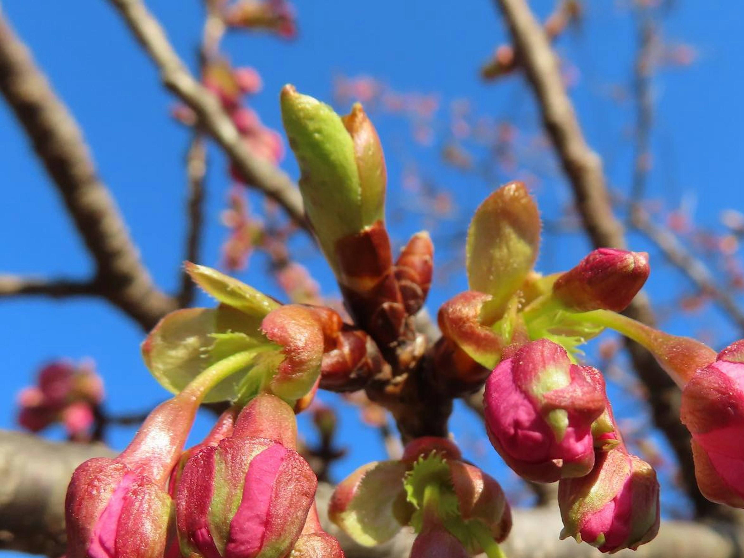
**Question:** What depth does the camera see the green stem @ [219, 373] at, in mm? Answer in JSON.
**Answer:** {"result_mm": 85}

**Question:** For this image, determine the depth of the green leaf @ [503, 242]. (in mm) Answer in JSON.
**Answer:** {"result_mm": 88}

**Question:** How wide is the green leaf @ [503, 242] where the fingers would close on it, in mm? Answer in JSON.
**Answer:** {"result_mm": 6}

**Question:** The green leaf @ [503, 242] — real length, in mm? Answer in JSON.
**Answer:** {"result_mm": 10}

